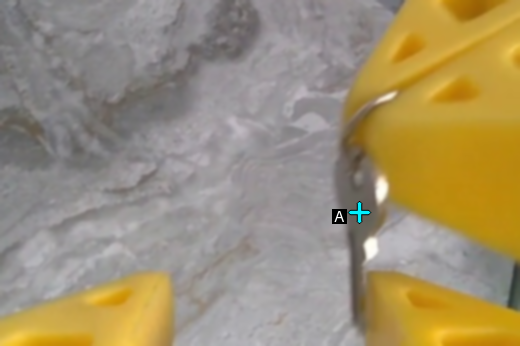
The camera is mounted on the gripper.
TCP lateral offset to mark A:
14 mm to the right
